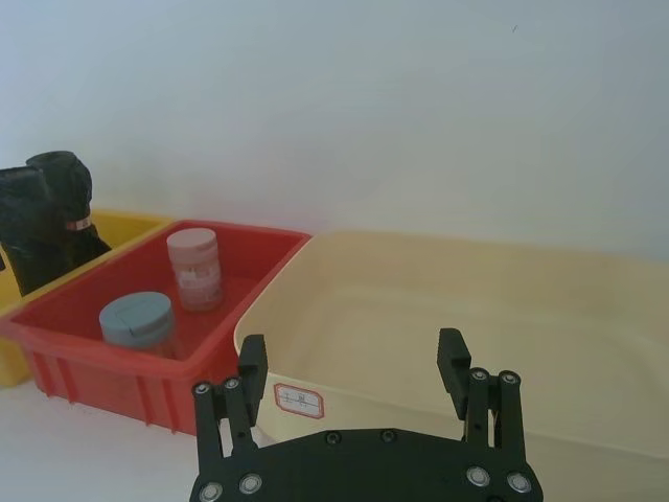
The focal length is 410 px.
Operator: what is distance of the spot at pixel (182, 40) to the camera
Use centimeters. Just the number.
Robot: 43.6
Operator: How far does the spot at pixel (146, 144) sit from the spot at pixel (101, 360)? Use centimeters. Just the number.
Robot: 31.0
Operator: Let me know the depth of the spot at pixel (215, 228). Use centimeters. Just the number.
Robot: 49.7
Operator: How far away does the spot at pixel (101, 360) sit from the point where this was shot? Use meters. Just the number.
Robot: 0.278
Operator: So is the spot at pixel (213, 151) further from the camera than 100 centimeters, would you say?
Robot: No
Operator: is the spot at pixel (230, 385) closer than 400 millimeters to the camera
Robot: Yes
